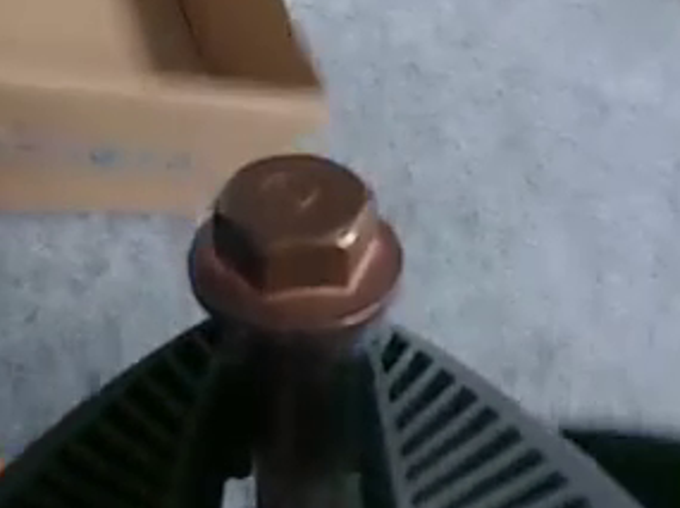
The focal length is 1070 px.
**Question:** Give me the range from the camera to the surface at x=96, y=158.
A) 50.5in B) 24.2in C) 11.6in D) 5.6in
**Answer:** C

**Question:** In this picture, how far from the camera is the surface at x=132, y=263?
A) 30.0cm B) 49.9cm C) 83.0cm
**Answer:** A

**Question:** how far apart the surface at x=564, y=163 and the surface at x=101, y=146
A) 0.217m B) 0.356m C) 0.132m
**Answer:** A

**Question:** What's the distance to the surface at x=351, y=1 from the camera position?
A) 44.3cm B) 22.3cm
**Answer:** A

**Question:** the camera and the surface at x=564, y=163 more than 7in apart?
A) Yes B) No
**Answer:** A

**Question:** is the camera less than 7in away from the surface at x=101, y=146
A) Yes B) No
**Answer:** B

